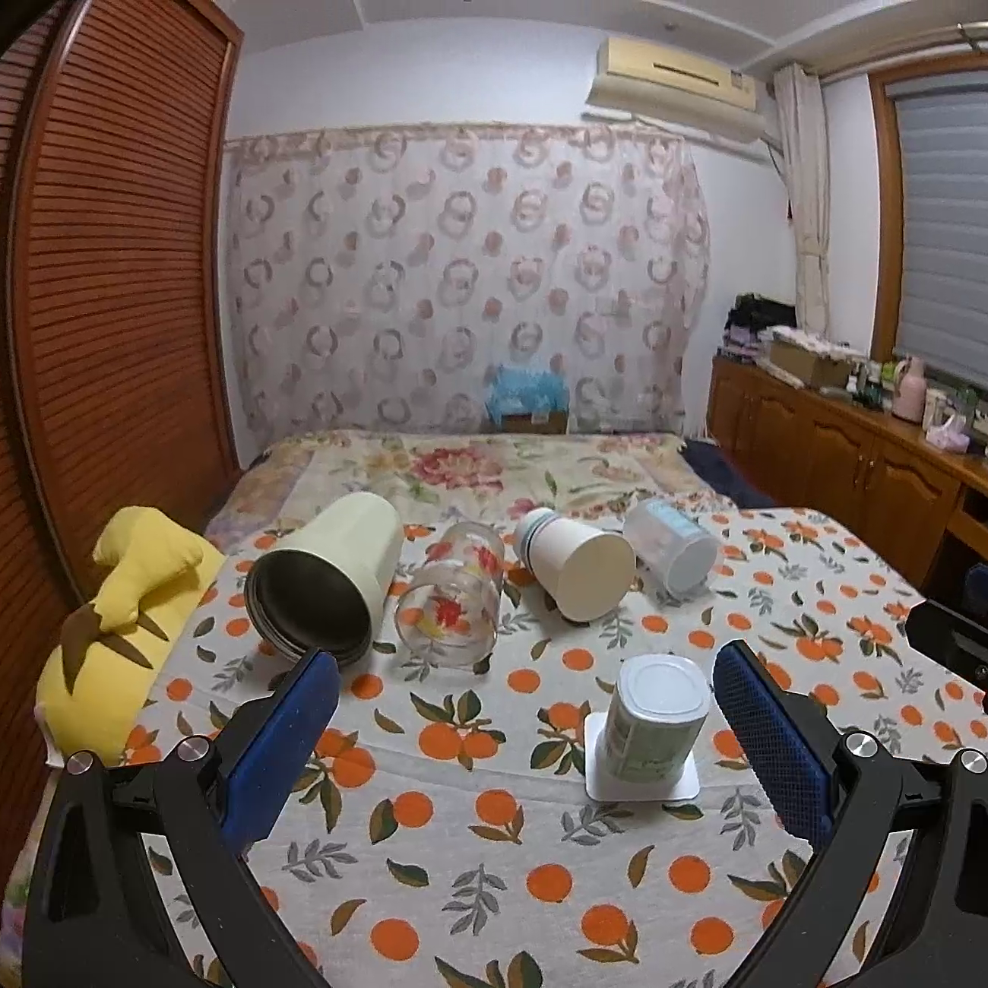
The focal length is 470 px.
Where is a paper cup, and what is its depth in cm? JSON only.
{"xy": [578, 563], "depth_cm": 31.7}
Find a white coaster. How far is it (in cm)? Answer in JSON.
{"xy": [643, 783], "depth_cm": 21.6}
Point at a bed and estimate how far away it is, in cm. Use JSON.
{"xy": [498, 464], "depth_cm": 133.7}
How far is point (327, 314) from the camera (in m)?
1.87
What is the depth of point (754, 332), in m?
1.95
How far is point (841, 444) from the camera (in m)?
1.40
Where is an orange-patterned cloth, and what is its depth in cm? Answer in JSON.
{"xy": [498, 859], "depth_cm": 17.7}
